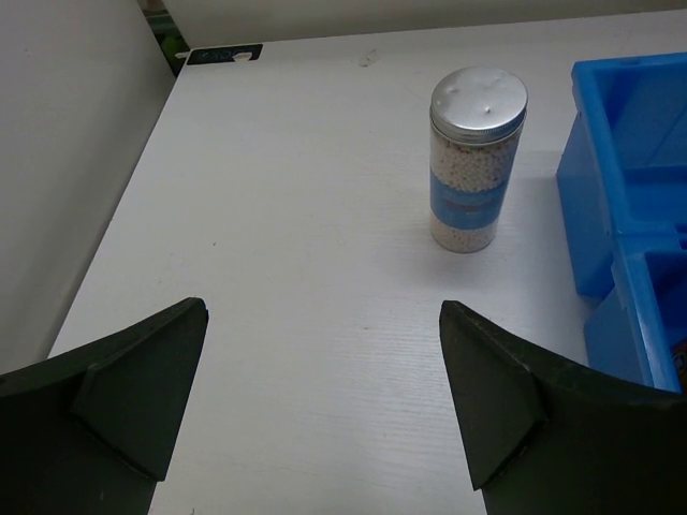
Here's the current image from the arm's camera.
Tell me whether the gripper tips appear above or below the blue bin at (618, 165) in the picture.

below

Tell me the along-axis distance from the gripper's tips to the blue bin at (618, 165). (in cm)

about 13 cm

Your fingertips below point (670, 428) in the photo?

no

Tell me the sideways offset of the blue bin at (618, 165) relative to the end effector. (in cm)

right: 18 cm

